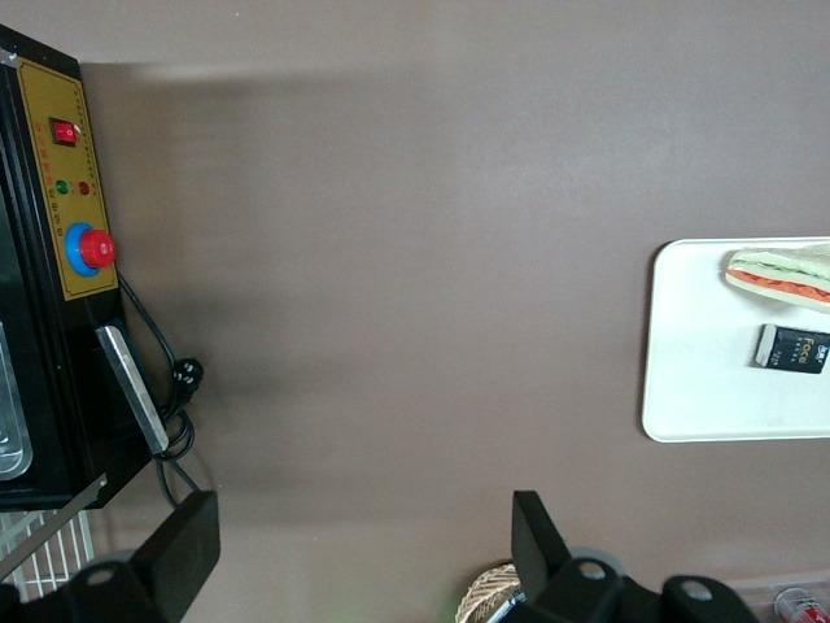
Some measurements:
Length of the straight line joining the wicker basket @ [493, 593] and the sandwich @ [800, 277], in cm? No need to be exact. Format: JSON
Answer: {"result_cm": 51}
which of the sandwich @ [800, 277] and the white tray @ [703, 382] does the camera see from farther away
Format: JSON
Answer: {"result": "white tray"}
